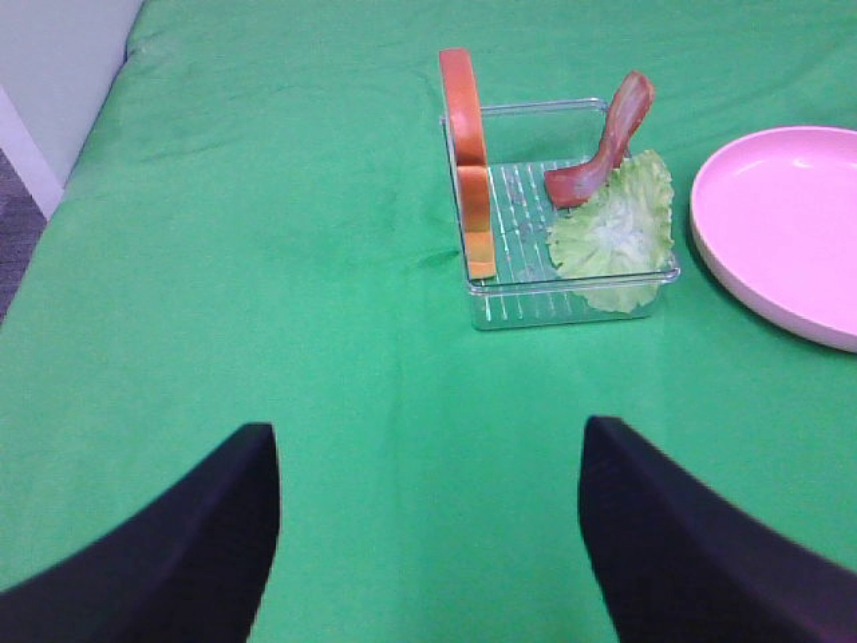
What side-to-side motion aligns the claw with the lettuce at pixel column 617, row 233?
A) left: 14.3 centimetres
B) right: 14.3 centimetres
B)
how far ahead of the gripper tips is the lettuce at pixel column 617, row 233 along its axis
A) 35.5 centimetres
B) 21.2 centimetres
A)
